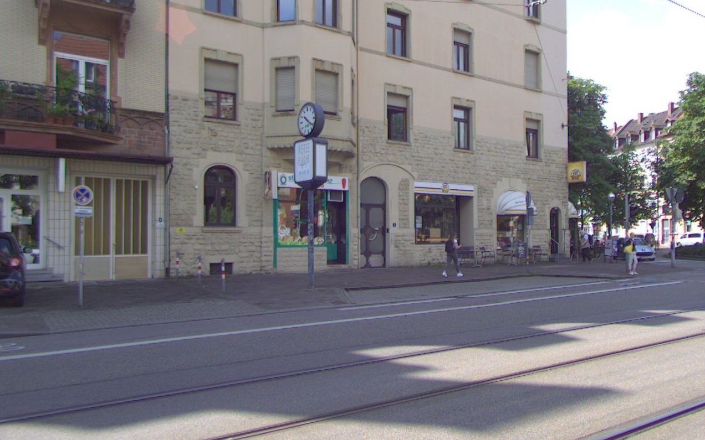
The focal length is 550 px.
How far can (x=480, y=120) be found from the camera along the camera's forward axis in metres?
25.8

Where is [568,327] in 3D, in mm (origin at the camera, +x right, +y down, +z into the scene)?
(3331, 1592, 8323)

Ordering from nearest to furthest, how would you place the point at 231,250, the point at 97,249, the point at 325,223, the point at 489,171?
the point at 97,249
the point at 231,250
the point at 325,223
the point at 489,171

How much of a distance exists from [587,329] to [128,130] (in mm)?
14344

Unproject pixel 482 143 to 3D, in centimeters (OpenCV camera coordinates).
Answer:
(622, -351, 2589)

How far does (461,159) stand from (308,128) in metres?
11.3

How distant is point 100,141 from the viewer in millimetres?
16569

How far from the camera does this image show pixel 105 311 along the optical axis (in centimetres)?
1118

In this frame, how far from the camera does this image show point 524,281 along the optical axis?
59.1 feet

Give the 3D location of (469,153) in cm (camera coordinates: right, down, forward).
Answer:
(543, -296, 2527)

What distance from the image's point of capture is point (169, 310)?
11734mm

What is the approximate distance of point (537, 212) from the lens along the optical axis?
92.0 ft

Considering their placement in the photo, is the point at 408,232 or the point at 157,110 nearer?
the point at 157,110

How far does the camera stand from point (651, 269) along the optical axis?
22.7 m

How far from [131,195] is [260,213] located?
4.25 m

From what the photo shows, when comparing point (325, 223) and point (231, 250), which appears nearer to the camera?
point (231, 250)

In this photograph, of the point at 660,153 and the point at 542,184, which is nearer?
the point at 542,184

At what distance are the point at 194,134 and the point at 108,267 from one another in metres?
4.86

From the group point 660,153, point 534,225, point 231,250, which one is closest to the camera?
point 231,250

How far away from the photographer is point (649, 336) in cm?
761

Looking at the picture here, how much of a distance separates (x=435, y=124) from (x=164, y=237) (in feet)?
41.2

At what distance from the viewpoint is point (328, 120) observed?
19.8 metres

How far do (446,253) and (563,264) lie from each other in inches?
277
